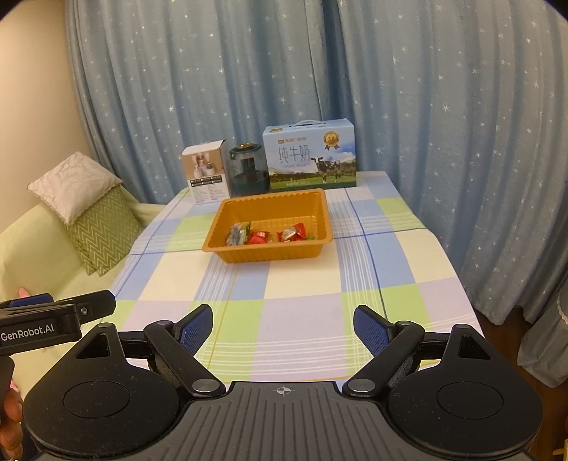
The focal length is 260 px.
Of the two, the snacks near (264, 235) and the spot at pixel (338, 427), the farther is the snacks near (264, 235).
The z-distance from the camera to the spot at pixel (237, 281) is 555mm.
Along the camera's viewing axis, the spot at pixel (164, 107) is 1086mm out.
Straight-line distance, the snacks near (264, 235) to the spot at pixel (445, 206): 776mm.
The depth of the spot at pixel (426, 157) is 876mm.
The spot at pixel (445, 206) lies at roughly 930mm from the camera.
